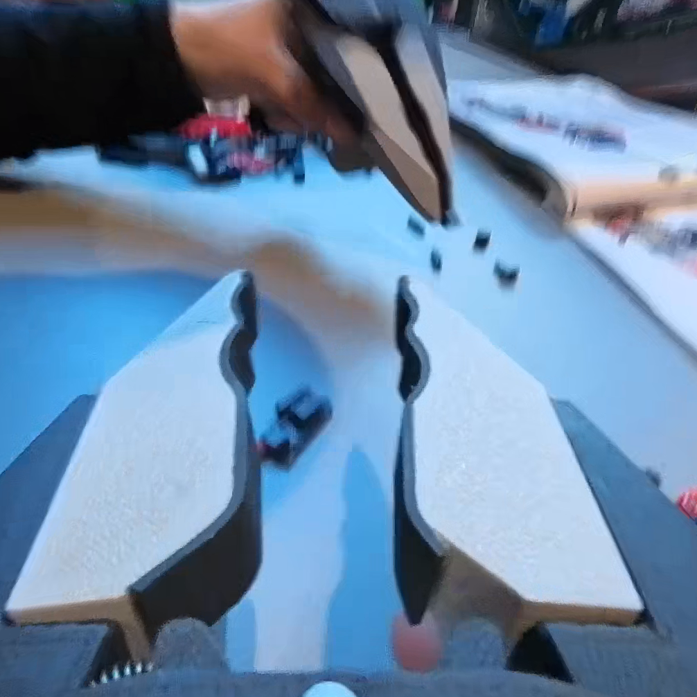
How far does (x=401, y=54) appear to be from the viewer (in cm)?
28.9

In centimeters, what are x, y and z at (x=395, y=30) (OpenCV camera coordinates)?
(2.4, -16.9, 29.3)

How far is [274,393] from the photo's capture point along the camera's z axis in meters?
0.249

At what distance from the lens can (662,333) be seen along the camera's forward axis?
0.973 feet

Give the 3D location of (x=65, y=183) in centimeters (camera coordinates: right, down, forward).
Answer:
(-20.4, -11.9, 38.8)

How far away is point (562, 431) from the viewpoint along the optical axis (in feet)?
0.292

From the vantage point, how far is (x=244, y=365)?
0.115 metres

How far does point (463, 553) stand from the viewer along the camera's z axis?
2.75 inches

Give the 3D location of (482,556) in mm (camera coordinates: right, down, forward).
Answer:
(16, 25, 70)

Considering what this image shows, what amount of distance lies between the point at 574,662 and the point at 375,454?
169 mm

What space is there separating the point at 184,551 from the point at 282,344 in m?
0.209

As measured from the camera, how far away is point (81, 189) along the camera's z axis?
381 mm

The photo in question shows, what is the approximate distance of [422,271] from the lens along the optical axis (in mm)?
327

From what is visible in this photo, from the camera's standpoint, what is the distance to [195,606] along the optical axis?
69mm
